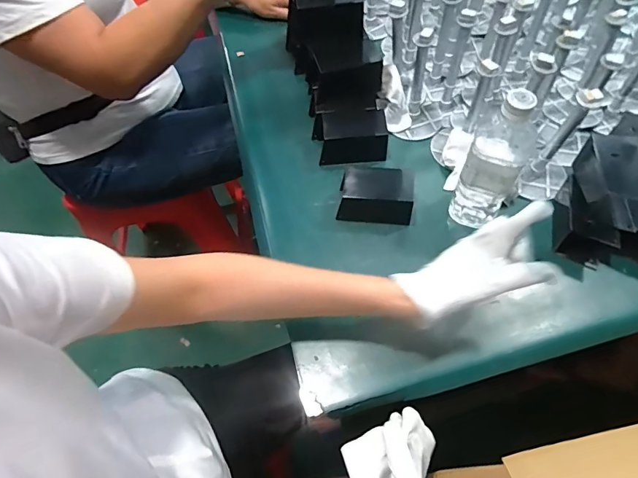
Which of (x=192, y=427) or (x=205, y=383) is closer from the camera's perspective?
(x=192, y=427)

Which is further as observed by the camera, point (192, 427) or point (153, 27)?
point (153, 27)

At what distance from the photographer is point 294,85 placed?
2.444 feet

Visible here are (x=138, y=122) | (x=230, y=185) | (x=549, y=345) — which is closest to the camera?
(x=549, y=345)

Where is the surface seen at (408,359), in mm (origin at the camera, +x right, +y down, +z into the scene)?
(105, 140, 467)

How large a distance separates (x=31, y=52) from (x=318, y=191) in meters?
0.44

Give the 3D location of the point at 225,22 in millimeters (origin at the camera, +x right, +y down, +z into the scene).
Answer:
(-202, -469, 888)

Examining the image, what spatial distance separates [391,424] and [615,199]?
372mm

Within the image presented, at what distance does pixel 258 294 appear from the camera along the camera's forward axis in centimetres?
41.7

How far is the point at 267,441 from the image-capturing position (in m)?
0.57

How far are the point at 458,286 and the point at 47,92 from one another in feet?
2.36

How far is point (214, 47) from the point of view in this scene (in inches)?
38.31

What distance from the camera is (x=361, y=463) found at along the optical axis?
378 mm

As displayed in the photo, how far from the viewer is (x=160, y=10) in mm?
584

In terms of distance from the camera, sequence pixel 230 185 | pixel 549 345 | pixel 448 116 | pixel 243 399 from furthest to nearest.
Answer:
1. pixel 230 185
2. pixel 448 116
3. pixel 243 399
4. pixel 549 345

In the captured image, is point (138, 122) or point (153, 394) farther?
point (138, 122)

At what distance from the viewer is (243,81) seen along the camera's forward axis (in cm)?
79.7

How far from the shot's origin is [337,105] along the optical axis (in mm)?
617

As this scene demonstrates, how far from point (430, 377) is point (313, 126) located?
42.7cm

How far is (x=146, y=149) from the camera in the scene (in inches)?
31.56

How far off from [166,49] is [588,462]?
0.83 meters

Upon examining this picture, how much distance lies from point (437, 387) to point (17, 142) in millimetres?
836

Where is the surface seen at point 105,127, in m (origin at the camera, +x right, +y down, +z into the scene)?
(-0.396, -0.207, 0.768)
